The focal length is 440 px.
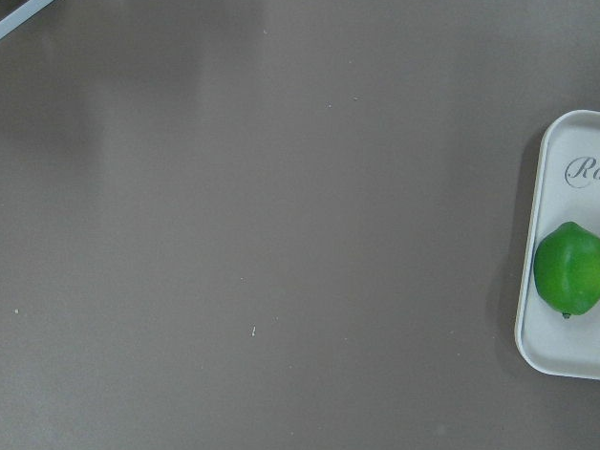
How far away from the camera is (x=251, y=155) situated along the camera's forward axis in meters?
0.359

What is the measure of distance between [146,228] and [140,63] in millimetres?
131

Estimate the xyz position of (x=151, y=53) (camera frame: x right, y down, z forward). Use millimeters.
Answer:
(-118, -136, 353)

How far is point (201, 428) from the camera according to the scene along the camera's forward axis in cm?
36.0

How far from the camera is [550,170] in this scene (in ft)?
1.214

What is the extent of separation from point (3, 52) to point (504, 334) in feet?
1.526

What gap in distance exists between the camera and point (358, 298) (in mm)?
365

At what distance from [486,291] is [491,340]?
0.041 metres

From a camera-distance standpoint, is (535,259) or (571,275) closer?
(571,275)

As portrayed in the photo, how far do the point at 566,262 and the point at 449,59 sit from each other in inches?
7.24

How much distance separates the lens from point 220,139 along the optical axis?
357mm

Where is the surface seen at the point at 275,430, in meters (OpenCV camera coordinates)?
(-0.020, 0.168, 0.363)

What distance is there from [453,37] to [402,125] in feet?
0.276

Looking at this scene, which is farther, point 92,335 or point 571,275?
point 92,335

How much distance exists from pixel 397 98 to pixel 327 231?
0.405 ft

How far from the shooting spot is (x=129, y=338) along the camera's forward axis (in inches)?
14.01

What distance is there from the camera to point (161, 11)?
13.89 inches

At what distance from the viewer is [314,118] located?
0.361 meters

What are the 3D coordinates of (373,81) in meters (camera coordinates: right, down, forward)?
(0.060, -0.117, 0.363)

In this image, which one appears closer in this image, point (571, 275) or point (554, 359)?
point (571, 275)

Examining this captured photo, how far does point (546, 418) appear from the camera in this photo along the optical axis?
1.234ft
